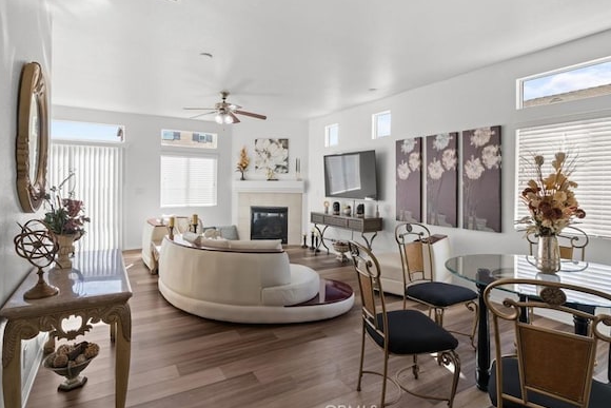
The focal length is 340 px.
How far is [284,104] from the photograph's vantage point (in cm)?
620

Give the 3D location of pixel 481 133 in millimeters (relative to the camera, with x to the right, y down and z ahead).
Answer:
(2173, -871, 4110)

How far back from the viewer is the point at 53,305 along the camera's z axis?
166 centimetres

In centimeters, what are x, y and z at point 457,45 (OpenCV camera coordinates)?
(162, -168, 352)

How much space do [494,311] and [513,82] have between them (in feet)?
11.5

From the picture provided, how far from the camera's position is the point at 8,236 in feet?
5.85

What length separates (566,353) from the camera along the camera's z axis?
4.09 ft

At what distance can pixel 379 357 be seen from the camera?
272 centimetres

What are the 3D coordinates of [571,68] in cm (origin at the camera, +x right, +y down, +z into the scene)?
(275, -141, 343)

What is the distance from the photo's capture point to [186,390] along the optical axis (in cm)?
228

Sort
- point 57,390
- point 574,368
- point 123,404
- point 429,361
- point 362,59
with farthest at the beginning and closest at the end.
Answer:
point 362,59, point 429,361, point 57,390, point 123,404, point 574,368

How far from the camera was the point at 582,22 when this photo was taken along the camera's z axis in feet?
9.85

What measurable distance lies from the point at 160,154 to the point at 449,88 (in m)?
5.75

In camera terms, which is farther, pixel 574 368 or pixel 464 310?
pixel 464 310

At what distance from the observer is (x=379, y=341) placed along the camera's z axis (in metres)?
2.02

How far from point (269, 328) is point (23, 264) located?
1996 mm

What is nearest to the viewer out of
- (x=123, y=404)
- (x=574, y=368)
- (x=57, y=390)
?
(x=574, y=368)

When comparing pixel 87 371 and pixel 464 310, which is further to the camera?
pixel 464 310

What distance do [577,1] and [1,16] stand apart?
153 inches

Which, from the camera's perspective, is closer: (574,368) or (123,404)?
(574,368)

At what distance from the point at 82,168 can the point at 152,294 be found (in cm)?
371

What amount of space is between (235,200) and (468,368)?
6248 millimetres

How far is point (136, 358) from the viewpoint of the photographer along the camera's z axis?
2679 millimetres
